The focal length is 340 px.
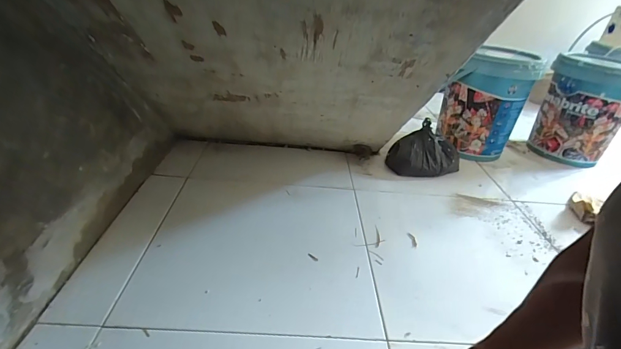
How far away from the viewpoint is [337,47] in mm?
631

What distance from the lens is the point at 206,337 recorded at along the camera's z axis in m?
0.594

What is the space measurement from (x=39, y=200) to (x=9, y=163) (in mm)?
91

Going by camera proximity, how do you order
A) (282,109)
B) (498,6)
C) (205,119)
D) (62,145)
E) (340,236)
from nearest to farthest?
1. (498,6)
2. (62,145)
3. (340,236)
4. (282,109)
5. (205,119)

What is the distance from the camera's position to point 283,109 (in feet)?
3.078

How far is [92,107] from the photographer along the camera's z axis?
0.708 meters

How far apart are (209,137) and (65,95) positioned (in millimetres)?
619

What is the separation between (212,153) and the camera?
1189 mm

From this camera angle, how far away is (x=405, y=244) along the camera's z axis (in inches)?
33.42

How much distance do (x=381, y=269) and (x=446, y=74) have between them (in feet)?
1.447

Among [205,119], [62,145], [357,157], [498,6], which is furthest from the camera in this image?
[357,157]

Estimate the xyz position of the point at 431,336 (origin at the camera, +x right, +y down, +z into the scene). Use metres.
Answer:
(0.223, 0.298, 0.632)

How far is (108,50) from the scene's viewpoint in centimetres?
70.3

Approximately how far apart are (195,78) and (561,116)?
1.407 m

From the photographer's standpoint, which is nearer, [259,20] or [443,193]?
[259,20]

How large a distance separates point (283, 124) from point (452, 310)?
0.679 metres

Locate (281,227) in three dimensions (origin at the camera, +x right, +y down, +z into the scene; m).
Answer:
(-0.073, 0.133, 0.864)

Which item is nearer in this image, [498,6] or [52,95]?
[498,6]

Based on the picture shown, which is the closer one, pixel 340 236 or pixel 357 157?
pixel 340 236

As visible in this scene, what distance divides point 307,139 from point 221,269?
61.6cm

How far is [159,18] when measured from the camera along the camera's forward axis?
0.582 m

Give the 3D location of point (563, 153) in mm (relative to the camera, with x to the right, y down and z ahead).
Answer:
(1037, -87, 1409)

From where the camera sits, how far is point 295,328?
62.0 cm
